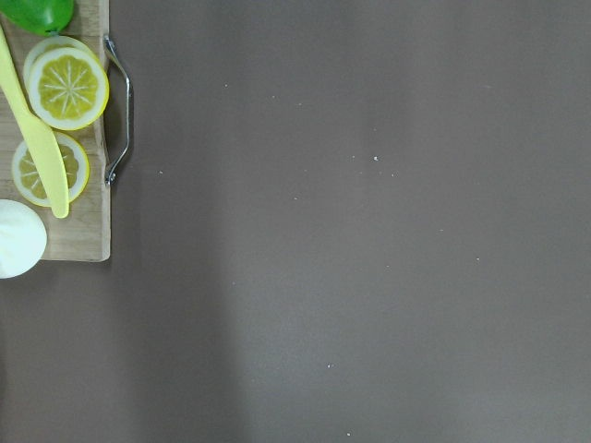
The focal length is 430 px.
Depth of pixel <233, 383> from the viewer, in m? 0.37 meters.
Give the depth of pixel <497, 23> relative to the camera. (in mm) 343 millimeters.
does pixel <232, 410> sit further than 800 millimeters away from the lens No.
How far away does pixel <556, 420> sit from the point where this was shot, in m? 0.38 meters.
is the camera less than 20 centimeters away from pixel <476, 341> No.
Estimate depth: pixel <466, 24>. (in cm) 34 centimeters.
